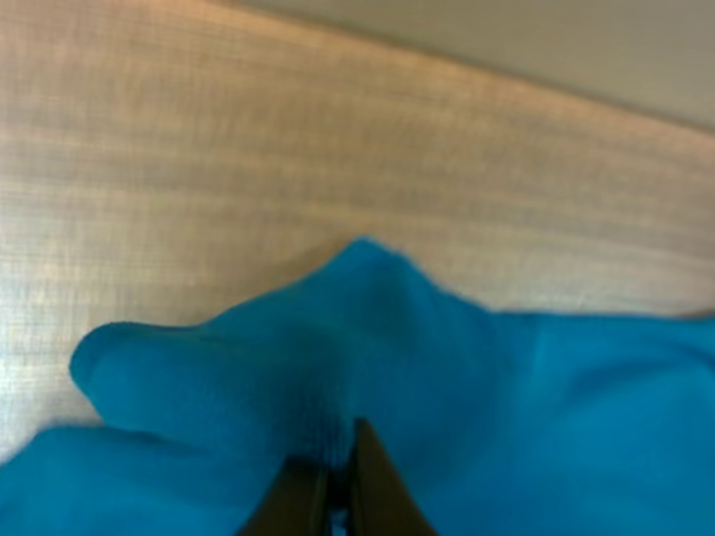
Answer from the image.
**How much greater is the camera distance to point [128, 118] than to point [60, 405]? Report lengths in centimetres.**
3.1 cm

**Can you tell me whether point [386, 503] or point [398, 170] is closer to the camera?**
point [386, 503]

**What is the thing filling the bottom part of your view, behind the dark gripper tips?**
It is a piece of blue cloth.

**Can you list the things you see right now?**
Blue cloth, brown wood-grain surface, dark gripper tips, plain greyish area at the top

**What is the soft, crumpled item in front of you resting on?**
The blue cloth is lying on a brown surface with a wood-like grain.

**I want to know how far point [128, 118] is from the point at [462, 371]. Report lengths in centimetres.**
19.6 cm

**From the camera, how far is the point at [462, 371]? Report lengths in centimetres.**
23.9 cm

